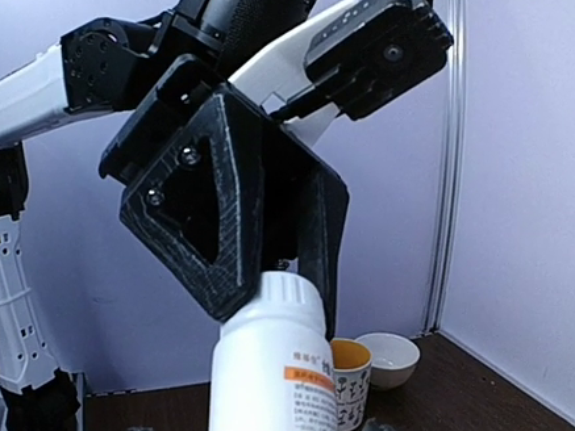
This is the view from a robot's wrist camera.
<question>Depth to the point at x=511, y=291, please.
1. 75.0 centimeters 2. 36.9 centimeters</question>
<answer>1. 75.0 centimeters</answer>
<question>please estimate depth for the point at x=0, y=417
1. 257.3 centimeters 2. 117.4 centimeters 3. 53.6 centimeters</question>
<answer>3. 53.6 centimeters</answer>
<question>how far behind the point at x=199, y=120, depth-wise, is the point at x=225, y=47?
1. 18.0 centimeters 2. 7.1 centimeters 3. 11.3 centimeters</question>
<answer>2. 7.1 centimeters</answer>
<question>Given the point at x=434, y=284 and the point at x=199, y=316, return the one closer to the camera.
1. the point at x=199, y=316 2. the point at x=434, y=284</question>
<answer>1. the point at x=199, y=316</answer>
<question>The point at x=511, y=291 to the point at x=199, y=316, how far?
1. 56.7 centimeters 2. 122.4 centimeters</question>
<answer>1. 56.7 centimeters</answer>
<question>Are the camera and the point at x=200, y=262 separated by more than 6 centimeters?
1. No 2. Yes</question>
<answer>2. Yes</answer>
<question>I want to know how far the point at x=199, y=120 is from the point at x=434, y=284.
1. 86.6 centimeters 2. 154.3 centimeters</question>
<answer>1. 86.6 centimeters</answer>
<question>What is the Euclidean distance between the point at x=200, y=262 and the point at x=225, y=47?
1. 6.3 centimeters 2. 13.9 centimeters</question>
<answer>2. 13.9 centimeters</answer>
